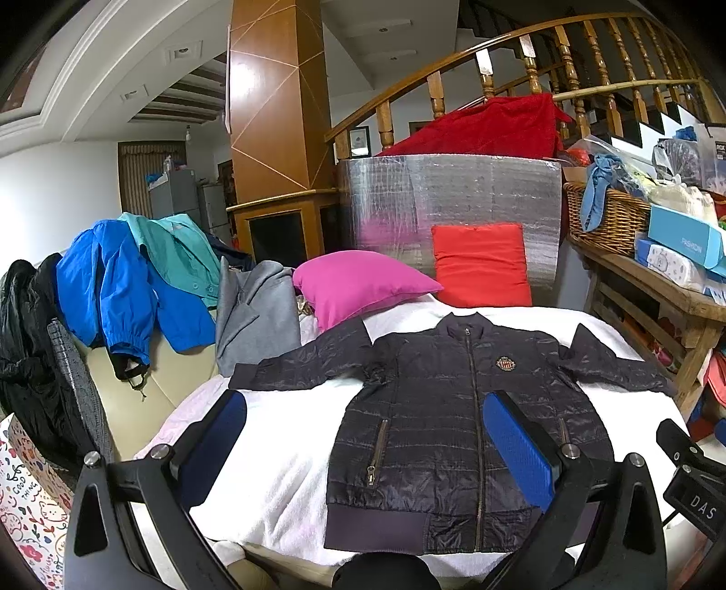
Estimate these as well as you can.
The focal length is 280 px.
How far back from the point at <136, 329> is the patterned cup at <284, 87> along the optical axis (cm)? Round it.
Not in view.

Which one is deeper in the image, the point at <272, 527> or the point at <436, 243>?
The point at <436, 243>.

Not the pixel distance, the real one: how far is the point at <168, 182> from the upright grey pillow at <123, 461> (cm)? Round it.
Can't see any upright grey pillow.

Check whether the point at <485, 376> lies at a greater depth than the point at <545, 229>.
No.

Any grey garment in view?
Yes.

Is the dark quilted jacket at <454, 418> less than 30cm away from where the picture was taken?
No.

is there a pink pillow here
Yes.

